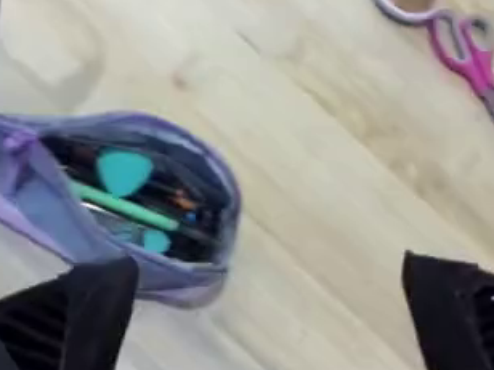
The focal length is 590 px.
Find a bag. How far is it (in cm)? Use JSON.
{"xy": [20, 183], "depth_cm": 43.3}
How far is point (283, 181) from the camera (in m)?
0.540
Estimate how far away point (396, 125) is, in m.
0.588
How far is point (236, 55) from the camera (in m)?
0.567
